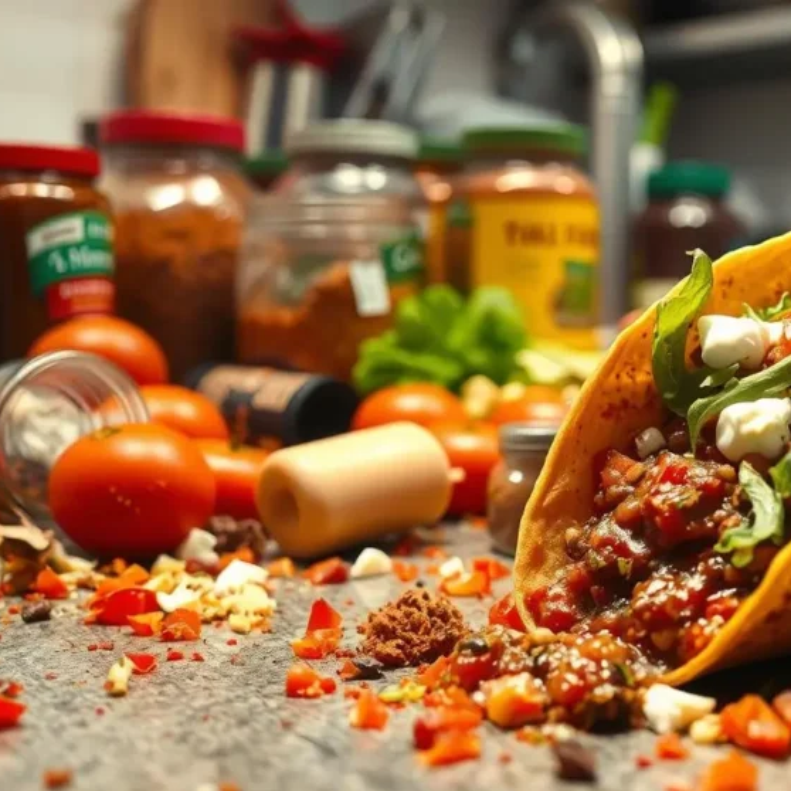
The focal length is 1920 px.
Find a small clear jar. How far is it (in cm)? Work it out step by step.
Pixel: (332, 247)
Edges: (282, 366), (382, 122)
Size in pixels = √((382 − 282)² + (366 − 122)²) = 264 px
Actual size ≈ 13.9 cm
Distance from the camera = focal length × actual size / size in pixels = 1920 × 13.9 / 264 = 101.1 cm
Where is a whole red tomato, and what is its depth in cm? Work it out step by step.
Pixel: (132, 489)
Edges: (48, 496), (214, 484)
Size in pixels = √((214 − 48)² + (496 − 484)²) = 166 px
Actual size ≈ 6.7 cm
Distance from the camera = focal length × actual size / size in pixels = 1920 × 6.7 / 166 = 77.5 cm
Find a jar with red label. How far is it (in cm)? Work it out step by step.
Pixel: (26, 240)
Edges: (17, 143), (31, 345)
Size in pixels = √((31 − 17)² + (345 − 143)²) = 202 px
Actual size ≈ 9.8 cm
Distance from the camera = focal length × actual size / size in pixels = 1920 × 9.8 / 202 = 93.1 cm
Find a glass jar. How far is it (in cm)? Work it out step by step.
Pixel: (176, 230)
Edges: (165, 114), (189, 369)
Size in pixels = √((189 − 165)² + (369 − 114)²) = 256 px
Actual size ≈ 13.6 cm
Distance from the camera = focal length × actual size / size in pixels = 1920 × 13.6 / 256 = 102.0 cm
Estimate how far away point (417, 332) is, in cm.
100.8
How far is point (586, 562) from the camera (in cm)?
66.1
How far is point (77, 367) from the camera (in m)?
0.846
